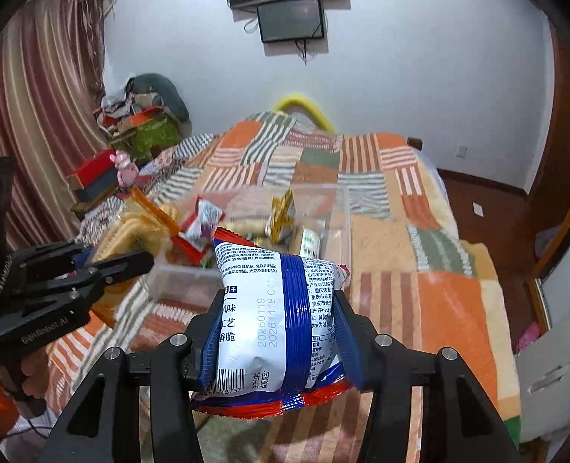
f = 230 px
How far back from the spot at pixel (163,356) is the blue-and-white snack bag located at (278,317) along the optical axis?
0.025 metres.
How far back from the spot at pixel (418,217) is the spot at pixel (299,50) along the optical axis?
0.727 metres.
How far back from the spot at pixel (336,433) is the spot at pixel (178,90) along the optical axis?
1.310 metres.
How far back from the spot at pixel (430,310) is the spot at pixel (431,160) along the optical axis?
1.237 metres.
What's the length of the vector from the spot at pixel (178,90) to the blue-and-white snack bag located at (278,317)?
1.954 metres.
